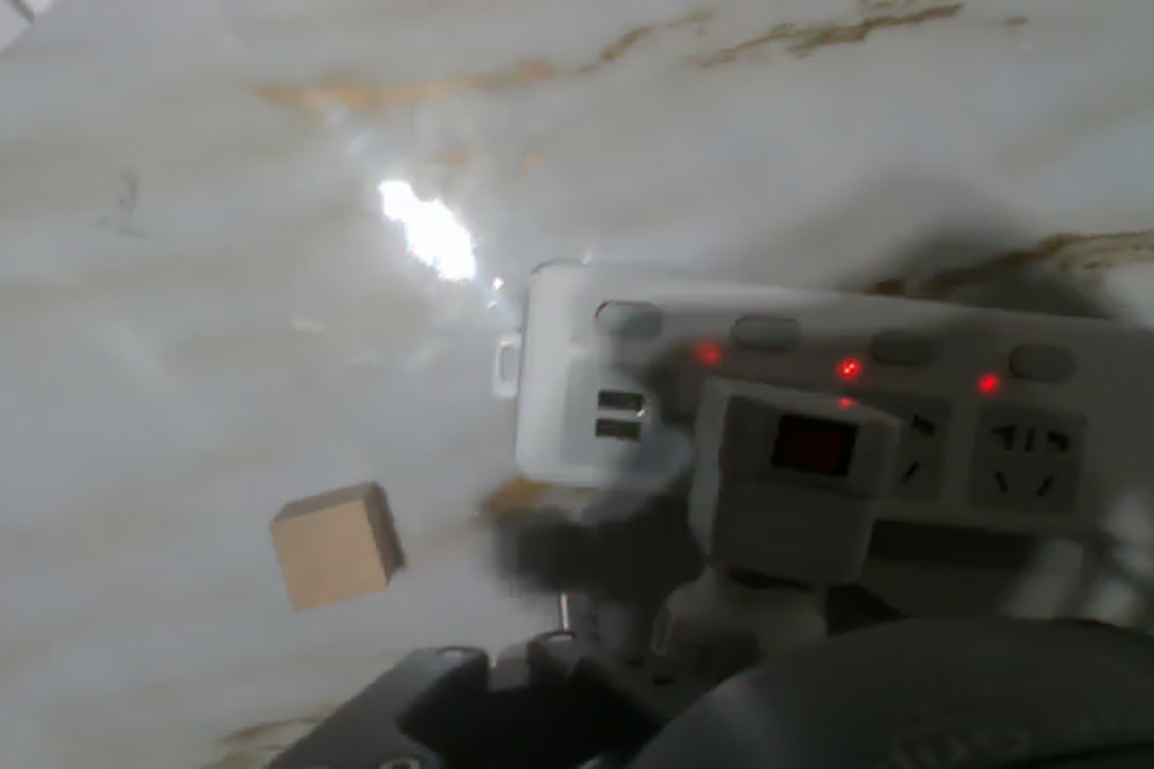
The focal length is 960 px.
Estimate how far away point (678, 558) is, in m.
0.332
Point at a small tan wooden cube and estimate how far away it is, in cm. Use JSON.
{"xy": [332, 530], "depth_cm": 29.7}
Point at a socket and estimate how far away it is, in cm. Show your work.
Location: (1031, 438)
Endpoints: (975, 453), (1081, 466)
Apparent size = √((1081 - 975)² + (466 - 453)²) = 107 px
Physical size ≈ 3.4 cm
Distance from the camera = focal length × physical size / apparent size = 960 × 3.4 / 107 = 30.5 cm
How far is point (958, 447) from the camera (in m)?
0.297
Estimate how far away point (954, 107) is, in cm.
31.8
